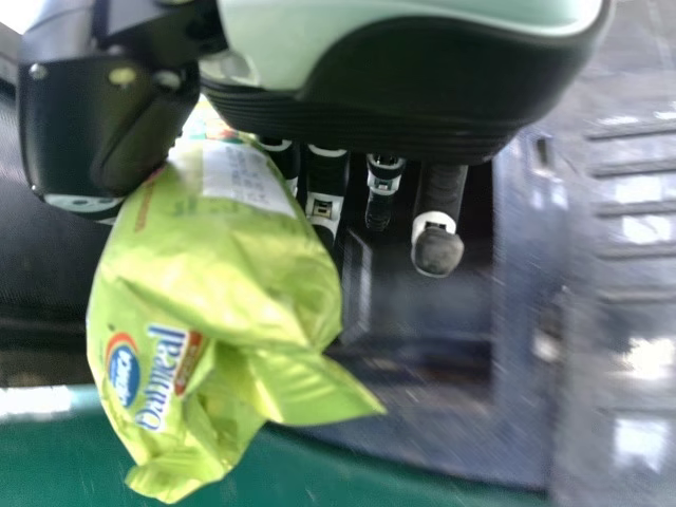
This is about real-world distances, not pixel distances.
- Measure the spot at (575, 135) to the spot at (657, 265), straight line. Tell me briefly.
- 2.7 in
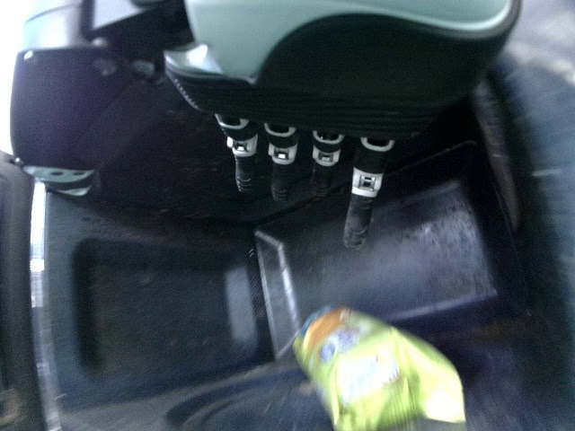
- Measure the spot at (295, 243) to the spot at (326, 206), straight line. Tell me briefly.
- 2.7 in
